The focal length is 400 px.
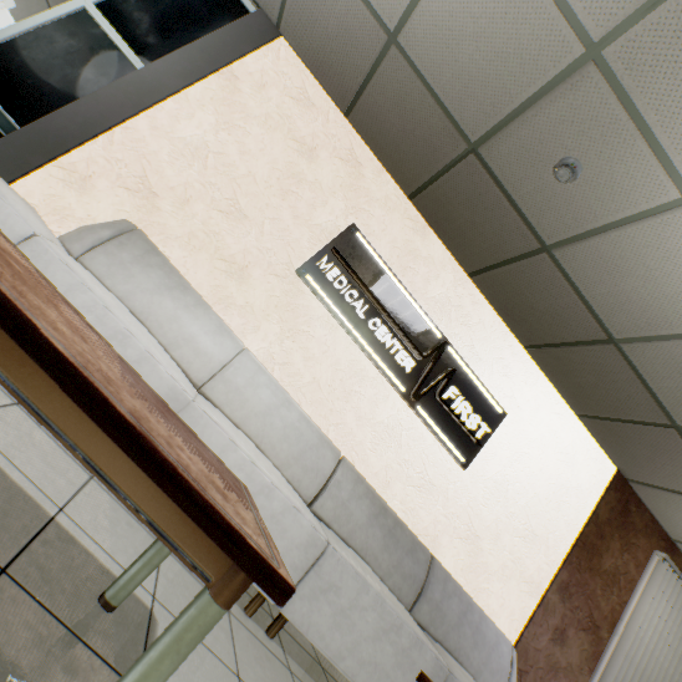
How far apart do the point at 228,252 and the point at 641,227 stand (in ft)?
9.81

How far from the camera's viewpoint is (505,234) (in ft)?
11.1

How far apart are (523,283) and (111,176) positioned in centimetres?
360

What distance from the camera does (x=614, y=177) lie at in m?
2.46

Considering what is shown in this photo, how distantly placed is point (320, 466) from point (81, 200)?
2.73 m

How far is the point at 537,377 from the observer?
436cm

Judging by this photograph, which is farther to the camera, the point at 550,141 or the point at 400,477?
the point at 400,477

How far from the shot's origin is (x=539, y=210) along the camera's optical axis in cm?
300

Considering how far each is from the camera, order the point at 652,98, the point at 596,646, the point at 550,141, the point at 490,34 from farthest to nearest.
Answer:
the point at 596,646 → the point at 550,141 → the point at 490,34 → the point at 652,98

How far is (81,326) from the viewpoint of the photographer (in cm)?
118

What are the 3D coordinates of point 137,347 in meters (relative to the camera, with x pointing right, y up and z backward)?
(-1.13, -0.03, -2.20)

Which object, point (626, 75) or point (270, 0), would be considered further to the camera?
point (270, 0)

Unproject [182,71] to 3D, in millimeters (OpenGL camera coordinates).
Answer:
(-1343, 2284, -3235)

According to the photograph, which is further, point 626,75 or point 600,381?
point 600,381

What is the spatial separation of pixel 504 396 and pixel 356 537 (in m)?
2.09

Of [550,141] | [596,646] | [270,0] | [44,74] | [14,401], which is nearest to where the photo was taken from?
[14,401]

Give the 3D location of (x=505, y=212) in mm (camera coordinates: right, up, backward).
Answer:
(1353, 1063, -3220)

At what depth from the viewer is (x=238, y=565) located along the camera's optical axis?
81cm

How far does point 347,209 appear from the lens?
3715mm

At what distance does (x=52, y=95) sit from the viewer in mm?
2984

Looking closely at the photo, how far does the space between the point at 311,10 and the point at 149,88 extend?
1488mm

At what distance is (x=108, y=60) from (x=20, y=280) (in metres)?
3.31

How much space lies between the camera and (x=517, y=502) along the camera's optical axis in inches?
163
